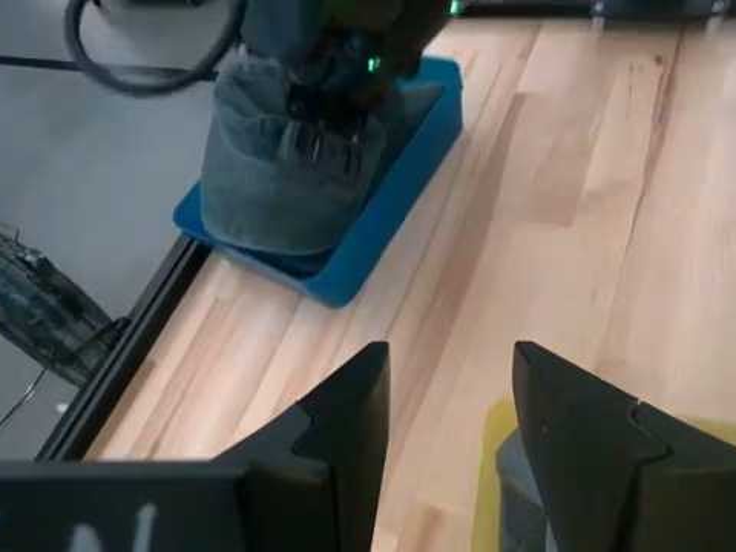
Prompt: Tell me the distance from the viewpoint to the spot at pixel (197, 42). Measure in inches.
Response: 102.1 inches.

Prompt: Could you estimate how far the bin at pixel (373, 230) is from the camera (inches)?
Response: Approximately 16.7 inches.

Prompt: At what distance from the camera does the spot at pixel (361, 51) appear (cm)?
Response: Approximately 30.8 centimeters.

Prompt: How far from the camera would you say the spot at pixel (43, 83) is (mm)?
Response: About 2903 millimeters from the camera.

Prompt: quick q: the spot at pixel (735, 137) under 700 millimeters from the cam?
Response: Yes.

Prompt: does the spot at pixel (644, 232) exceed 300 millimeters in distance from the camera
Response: Yes.

